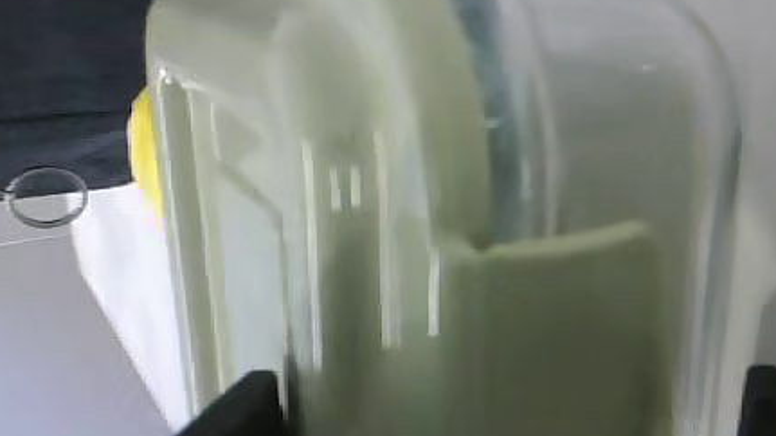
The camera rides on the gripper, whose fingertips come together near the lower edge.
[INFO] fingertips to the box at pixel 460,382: 3.6 cm
